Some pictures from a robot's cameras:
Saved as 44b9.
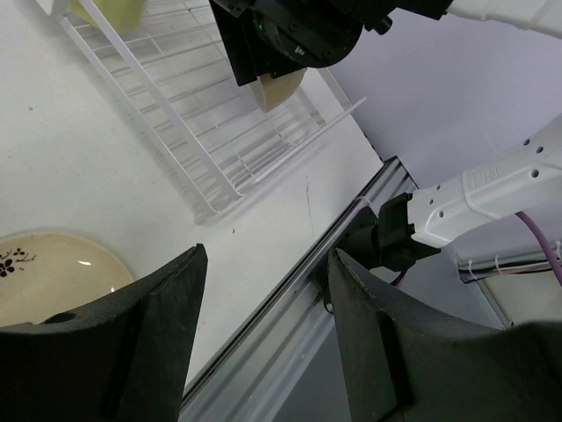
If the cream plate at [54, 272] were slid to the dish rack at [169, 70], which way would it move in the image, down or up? up
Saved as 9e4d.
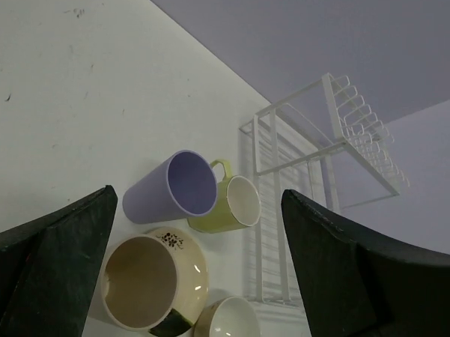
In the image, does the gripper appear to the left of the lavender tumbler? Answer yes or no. no
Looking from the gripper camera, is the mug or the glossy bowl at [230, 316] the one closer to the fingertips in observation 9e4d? the mug
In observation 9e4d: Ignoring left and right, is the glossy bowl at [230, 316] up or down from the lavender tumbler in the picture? down
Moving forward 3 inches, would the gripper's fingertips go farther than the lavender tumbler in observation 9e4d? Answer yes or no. no
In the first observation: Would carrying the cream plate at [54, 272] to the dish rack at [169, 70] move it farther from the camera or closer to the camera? farther
